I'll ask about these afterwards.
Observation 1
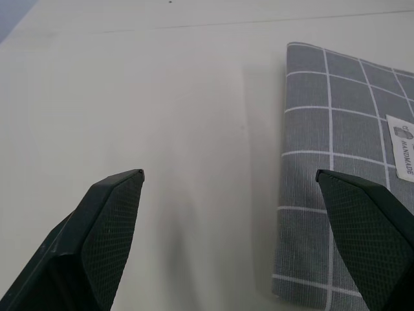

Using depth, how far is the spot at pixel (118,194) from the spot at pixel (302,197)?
~11.0 centimetres
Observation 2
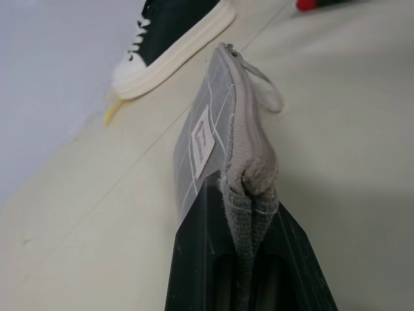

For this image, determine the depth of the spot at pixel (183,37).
~43.3 centimetres
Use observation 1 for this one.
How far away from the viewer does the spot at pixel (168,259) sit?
~15.2 centimetres
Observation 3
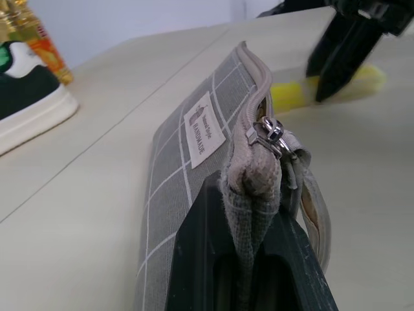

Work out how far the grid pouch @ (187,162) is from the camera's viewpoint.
~14.5 centimetres
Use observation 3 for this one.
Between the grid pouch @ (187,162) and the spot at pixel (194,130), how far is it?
~2.2 centimetres
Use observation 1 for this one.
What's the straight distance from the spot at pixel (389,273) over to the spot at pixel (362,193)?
~2.1 centimetres
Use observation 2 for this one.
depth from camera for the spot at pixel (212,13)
~42.9 centimetres
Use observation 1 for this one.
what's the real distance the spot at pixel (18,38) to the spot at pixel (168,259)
~37.8 centimetres
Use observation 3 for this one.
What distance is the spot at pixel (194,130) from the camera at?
~15.6 centimetres
